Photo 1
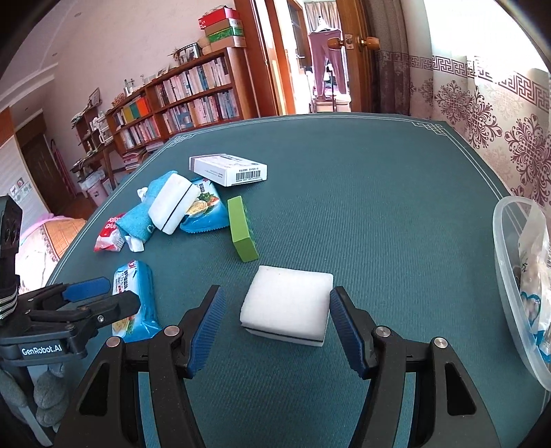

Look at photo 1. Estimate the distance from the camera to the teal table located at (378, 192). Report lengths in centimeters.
21.1
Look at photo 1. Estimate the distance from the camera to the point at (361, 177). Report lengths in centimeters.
23.6
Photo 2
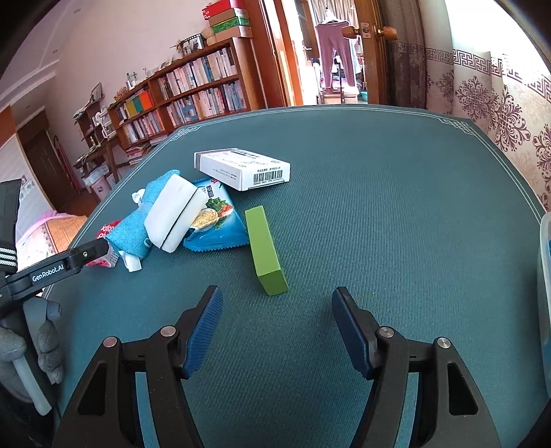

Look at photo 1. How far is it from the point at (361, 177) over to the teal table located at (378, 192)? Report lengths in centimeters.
3.5
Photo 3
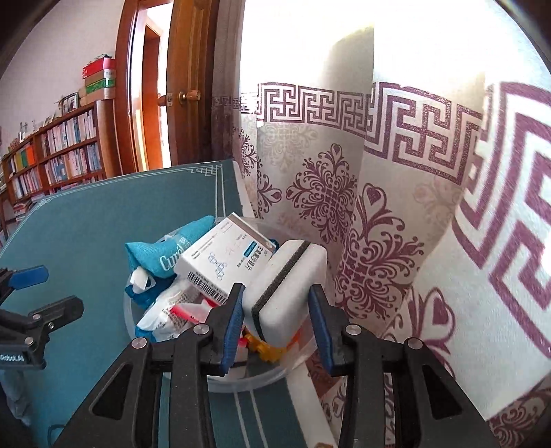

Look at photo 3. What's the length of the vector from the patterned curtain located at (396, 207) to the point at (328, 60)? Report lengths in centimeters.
20.5
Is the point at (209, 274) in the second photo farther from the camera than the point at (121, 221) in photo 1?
No
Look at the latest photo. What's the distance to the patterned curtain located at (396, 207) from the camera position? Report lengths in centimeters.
12.7
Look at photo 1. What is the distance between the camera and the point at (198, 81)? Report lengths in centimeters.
113.7
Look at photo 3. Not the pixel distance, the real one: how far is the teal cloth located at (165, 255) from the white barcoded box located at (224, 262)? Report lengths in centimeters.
6.1
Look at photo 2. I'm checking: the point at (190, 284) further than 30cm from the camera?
No
